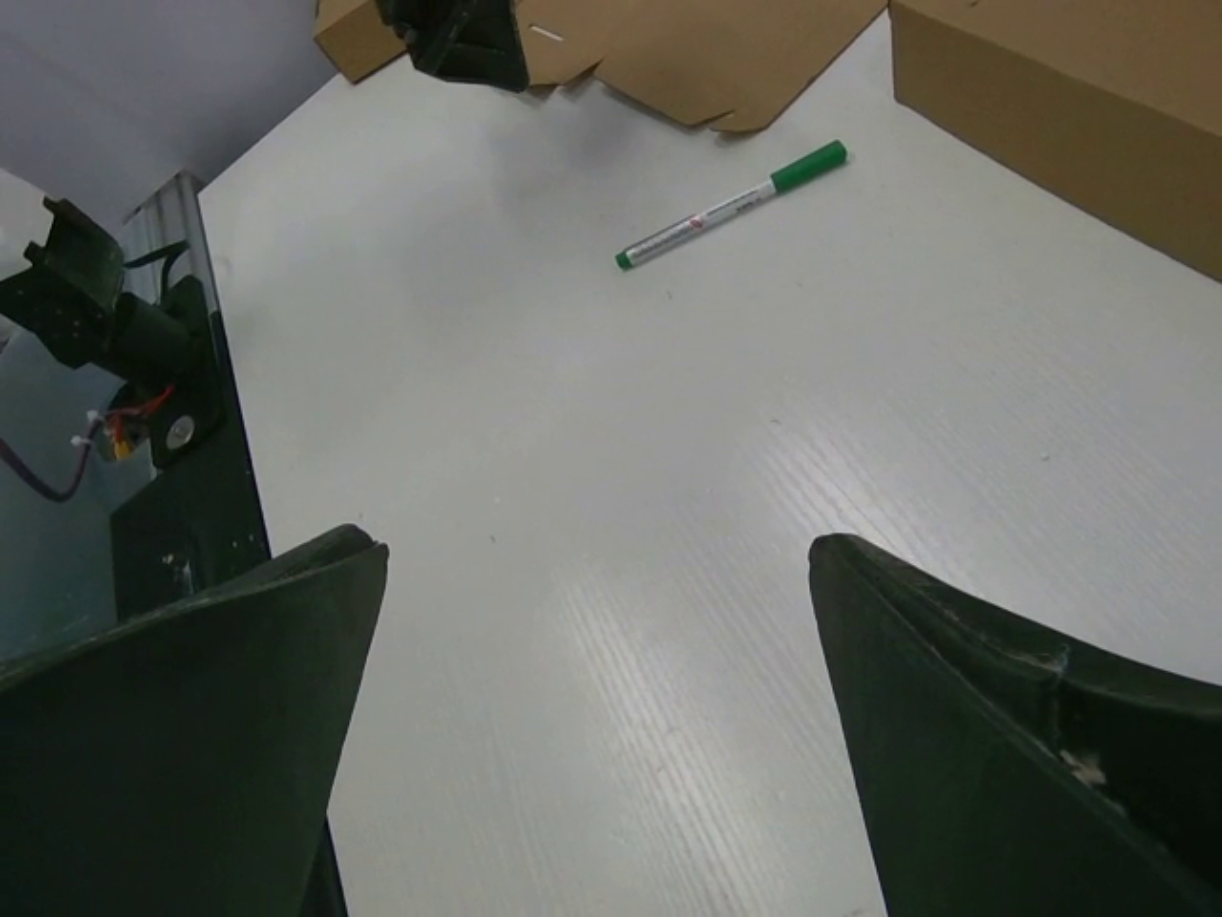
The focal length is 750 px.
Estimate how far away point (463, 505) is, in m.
0.43
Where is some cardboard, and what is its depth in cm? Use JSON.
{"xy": [354, 37], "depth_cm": 67.4}
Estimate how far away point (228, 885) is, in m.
0.09
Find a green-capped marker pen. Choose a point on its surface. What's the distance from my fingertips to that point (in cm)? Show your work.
Where the fingertips would meet: at (593, 546), depth ≈ 14.9 cm
Green-capped marker pen: at (833, 153), depth ≈ 41.0 cm
Forward = object depth - fingertip depth = 41.0 - 14.9 = 26.1 cm
Right of the fingertips ≈ 12.7 cm
Down from the fingertips ≈ -18.3 cm
Straight-line distance = √(forward² + right² + down²) = √(26.1² + 12.7² + (-18.3)²) = 34.3 cm
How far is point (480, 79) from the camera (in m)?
0.46
